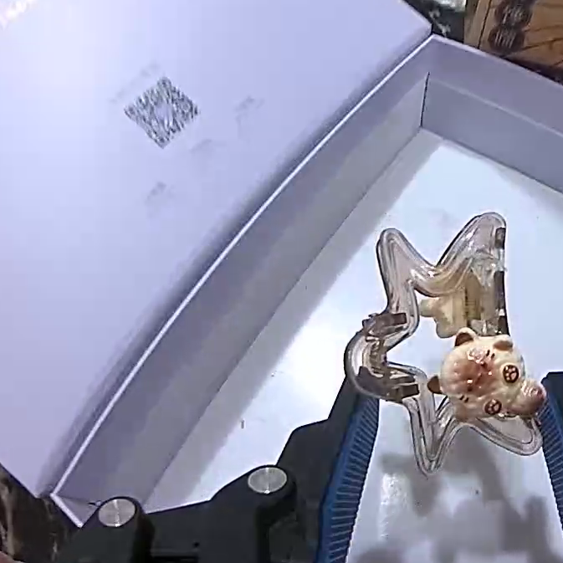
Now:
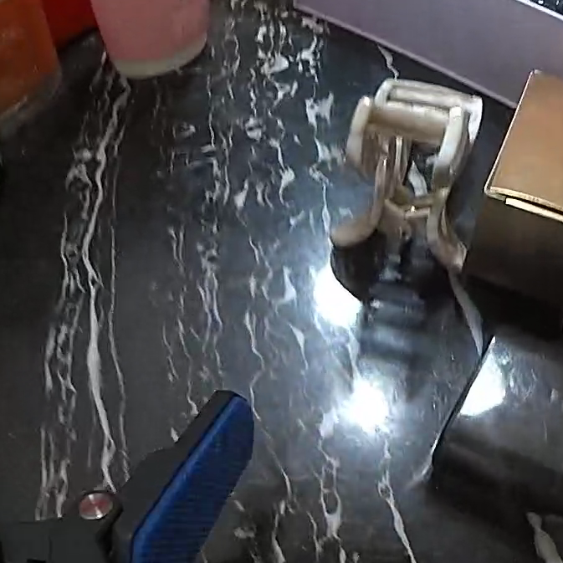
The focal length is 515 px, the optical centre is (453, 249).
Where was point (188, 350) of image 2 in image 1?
out of view
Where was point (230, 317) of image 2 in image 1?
out of view
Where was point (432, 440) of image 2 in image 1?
out of view
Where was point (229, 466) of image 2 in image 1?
on the gripper
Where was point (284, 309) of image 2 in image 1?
out of view
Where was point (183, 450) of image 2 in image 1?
on the gripper
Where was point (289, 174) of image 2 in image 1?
out of view
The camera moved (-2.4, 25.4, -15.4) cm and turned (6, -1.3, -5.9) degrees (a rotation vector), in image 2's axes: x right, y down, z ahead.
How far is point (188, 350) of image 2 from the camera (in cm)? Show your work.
In image 1: out of view, so can't triangulate
Depth by eye ≈ 15.2 cm
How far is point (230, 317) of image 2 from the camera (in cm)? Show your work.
In image 1: out of view, so can't triangulate
Depth by eye ≈ 16.3 cm
